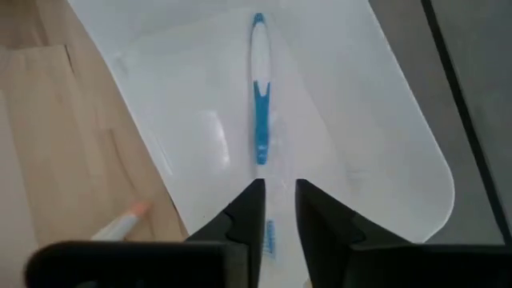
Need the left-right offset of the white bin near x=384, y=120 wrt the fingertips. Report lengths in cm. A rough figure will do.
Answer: right by 7 cm
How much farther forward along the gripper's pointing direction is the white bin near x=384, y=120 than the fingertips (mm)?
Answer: ~58 mm
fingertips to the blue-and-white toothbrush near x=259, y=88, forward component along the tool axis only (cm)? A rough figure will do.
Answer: ~10 cm
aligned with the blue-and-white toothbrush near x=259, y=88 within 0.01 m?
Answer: no
